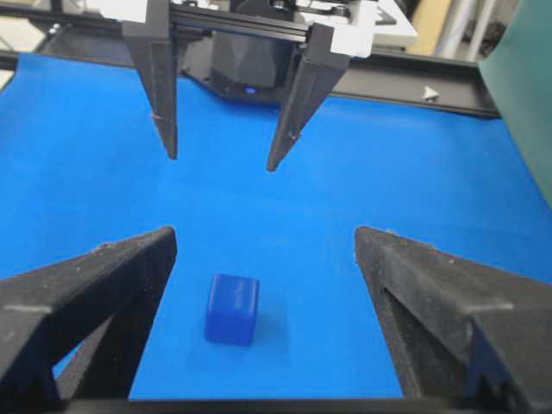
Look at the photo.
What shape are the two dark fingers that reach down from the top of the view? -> They are long and narrow, tapering toward their tips.
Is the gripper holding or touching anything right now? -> No, nothing is held between its fingers.
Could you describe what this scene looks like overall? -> A bright blue surface fills most of the view, with a small blue block lying on it. Dark gripper parts come in from the top and from the lower corners. Dark framing runs along the back, and there is a green surface at the upper right.
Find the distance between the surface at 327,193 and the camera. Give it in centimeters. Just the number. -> 61.6
